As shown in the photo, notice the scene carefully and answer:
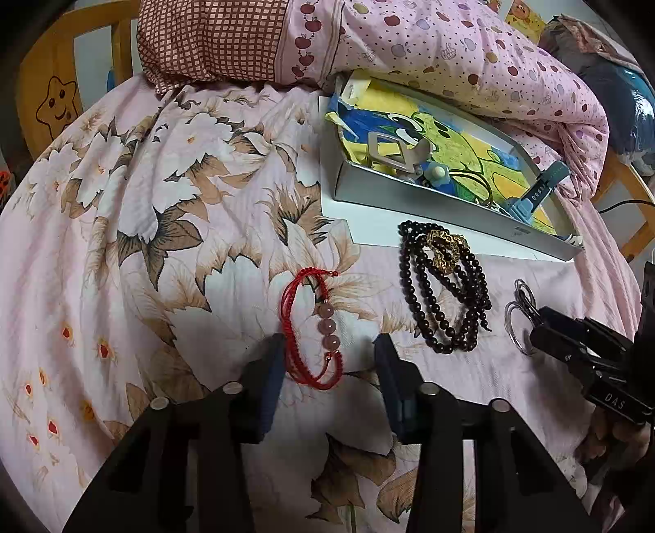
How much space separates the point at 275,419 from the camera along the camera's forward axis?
99mm

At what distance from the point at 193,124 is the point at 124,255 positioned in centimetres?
18.1

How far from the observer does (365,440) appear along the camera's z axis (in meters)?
0.10

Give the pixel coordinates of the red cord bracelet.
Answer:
(313,328)

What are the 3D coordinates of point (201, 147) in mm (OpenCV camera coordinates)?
(-112, -113, 179)

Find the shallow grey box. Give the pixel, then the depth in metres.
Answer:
(409, 201), 0.176 metres

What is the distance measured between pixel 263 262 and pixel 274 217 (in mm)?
32

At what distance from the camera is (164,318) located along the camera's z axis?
0.314ft

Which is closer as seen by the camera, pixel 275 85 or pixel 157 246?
pixel 157 246

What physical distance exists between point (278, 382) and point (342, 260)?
83 mm

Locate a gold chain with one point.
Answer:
(444, 250)

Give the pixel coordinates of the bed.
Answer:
[123,246]

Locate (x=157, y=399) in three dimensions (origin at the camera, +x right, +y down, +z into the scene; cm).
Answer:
(-6.0, 4.3, 6.5)

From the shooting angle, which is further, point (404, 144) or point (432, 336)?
point (404, 144)

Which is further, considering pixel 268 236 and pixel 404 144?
pixel 404 144

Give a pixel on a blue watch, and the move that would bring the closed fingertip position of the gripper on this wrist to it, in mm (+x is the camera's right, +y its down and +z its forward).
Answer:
(532, 197), offset (216, -118, 61)

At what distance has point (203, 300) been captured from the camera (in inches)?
4.66

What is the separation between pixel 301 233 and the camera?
0.15 metres

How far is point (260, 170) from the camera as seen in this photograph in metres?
0.16

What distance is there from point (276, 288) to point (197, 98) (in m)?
0.30

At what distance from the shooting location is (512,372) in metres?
0.13

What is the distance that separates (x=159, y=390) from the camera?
7.7 cm
